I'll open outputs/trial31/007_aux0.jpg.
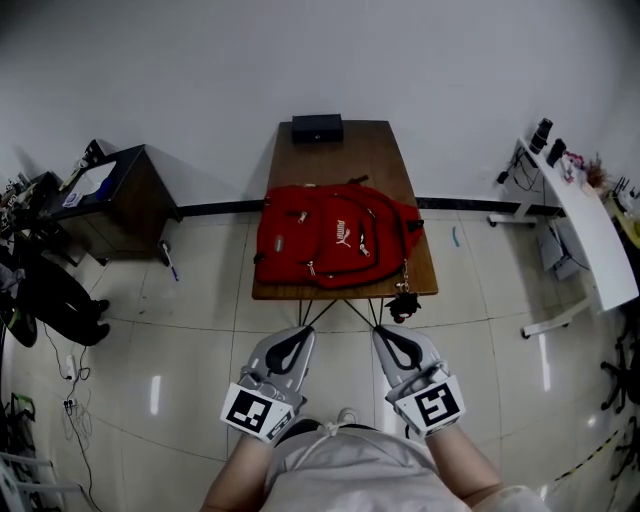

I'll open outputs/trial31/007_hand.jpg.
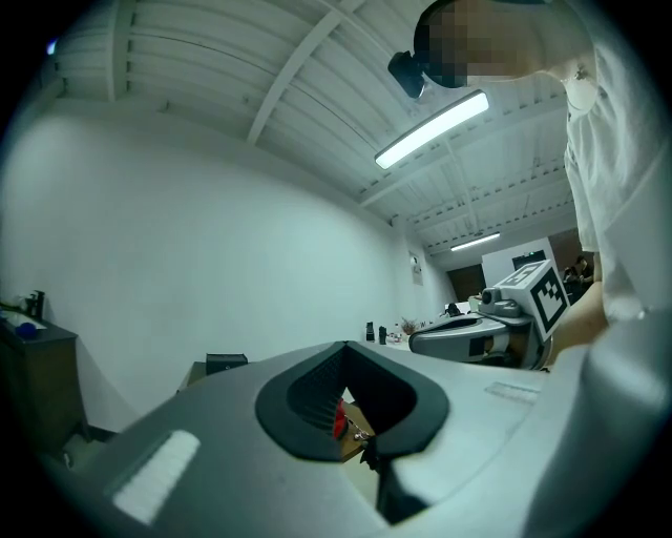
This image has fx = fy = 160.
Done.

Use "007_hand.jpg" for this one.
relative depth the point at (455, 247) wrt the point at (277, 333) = 6.9 ft.
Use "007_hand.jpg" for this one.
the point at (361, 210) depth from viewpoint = 7.5 ft.
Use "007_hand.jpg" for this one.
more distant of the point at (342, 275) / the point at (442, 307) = The point at (442, 307).
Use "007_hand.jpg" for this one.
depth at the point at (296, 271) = 4.5 ft.
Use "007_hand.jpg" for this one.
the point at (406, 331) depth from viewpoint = 5.3 ft.
